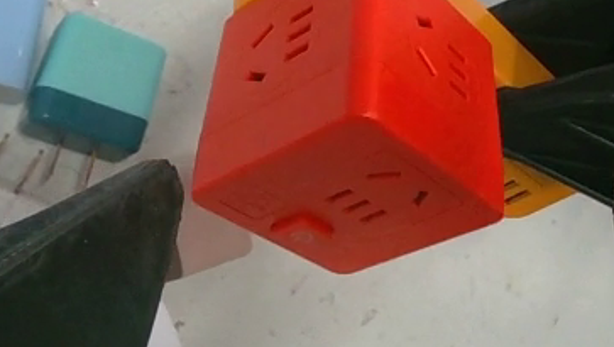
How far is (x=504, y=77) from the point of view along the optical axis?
23.6 cm

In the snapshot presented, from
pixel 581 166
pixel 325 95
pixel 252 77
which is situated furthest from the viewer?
pixel 581 166

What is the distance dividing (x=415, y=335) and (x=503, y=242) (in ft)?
0.264

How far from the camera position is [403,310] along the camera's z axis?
0.370 m

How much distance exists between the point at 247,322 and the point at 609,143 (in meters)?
0.172

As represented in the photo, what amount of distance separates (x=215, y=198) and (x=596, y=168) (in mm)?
141

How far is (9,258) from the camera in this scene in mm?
102

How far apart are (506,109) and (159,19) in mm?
166

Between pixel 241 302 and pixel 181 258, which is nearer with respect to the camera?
pixel 181 258

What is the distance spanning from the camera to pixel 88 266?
0.119m

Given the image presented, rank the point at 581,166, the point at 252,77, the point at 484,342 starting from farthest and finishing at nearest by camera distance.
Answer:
the point at 484,342, the point at 581,166, the point at 252,77

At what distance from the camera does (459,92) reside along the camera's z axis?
0.596 ft

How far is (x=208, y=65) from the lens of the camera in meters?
0.335

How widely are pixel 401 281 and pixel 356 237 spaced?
7.26 inches

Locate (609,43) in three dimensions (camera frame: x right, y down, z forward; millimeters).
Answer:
(115, -49, 261)

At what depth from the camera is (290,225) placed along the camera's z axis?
187 mm

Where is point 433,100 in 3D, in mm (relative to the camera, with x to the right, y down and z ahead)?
(30, -17, 171)

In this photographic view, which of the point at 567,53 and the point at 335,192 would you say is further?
the point at 567,53

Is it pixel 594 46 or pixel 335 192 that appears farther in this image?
pixel 594 46

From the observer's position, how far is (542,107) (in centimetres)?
22.8

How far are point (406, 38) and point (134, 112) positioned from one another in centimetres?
14.5

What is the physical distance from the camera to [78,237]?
116mm

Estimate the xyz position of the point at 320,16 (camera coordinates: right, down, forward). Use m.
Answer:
(0.004, -0.038, 0.176)
